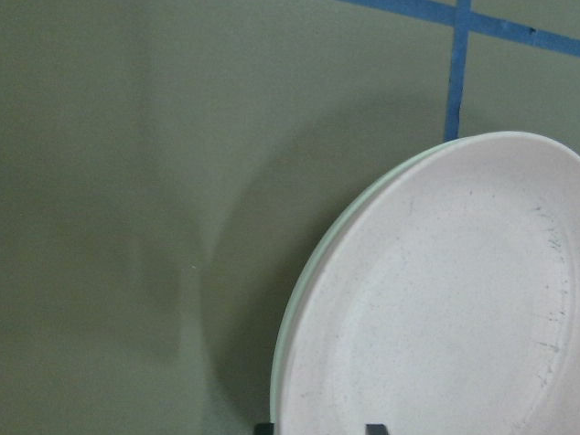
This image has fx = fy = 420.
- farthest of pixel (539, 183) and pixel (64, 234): pixel (539, 183)
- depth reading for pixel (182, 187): 17.8 cm
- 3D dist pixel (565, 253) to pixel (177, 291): 21.9 cm
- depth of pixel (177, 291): 18.3 cm
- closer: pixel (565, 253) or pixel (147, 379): pixel (147, 379)
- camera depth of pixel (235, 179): 18.6 cm
